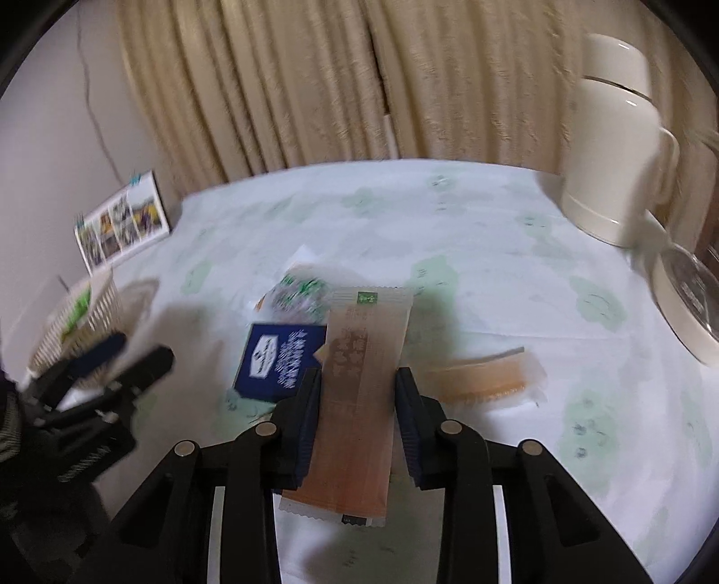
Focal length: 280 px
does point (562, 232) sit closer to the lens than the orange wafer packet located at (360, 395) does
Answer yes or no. No.
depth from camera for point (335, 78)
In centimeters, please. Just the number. 57.7
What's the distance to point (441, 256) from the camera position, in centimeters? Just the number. 23.8
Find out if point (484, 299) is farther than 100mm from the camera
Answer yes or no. Yes.
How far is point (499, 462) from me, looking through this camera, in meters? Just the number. 0.063
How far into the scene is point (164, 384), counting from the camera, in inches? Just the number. 7.4
